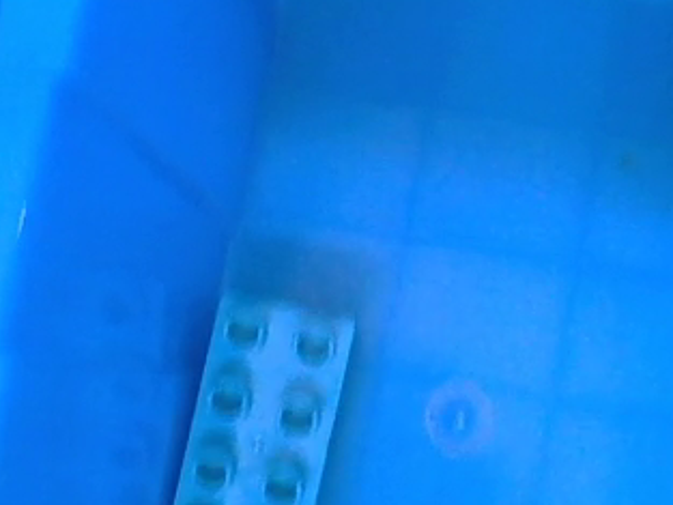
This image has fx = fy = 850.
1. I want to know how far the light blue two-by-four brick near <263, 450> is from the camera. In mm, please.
186
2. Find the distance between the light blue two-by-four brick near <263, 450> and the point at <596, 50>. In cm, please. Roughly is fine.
13
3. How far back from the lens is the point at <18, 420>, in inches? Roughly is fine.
4
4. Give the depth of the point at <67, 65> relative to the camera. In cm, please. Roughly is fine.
11
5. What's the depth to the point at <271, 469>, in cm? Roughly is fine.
19
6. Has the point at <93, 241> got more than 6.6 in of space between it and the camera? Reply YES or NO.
NO
